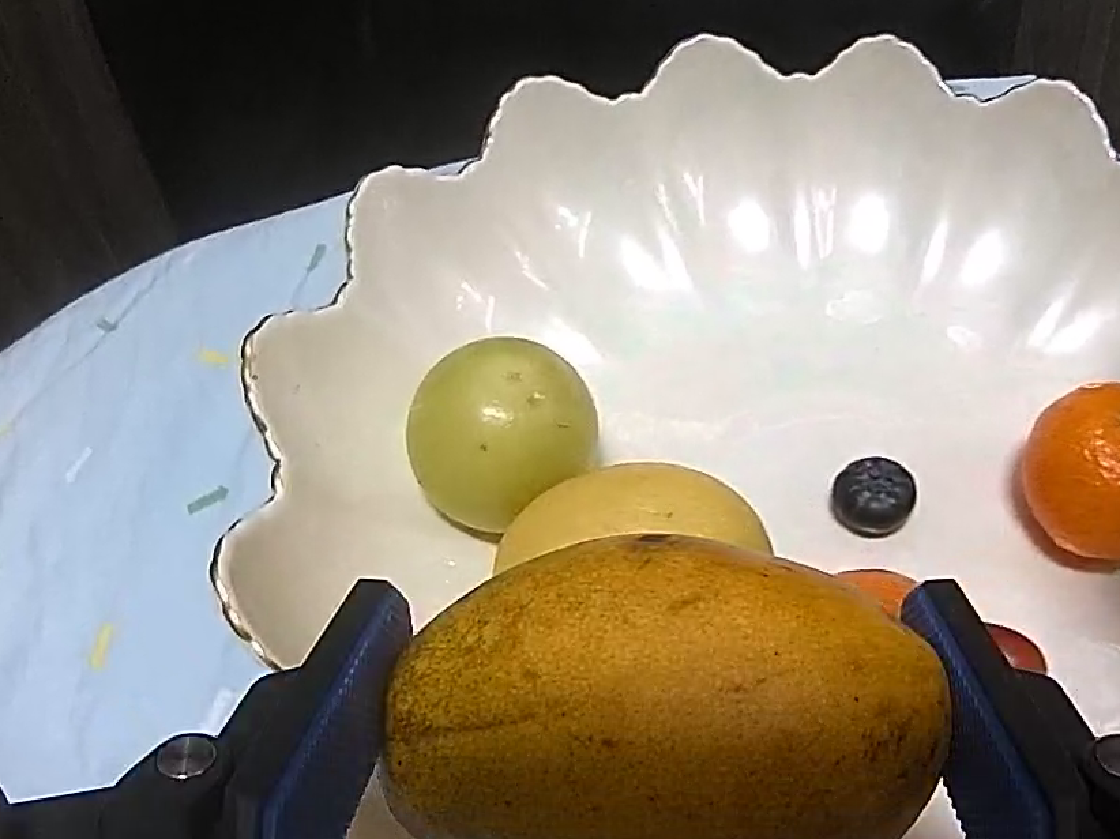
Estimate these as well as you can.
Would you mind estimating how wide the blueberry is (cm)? 2.2 centimeters.
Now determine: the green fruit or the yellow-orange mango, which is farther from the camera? The green fruit.
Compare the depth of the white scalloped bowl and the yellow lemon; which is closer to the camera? The yellow lemon.
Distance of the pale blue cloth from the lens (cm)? 23.7 centimeters.
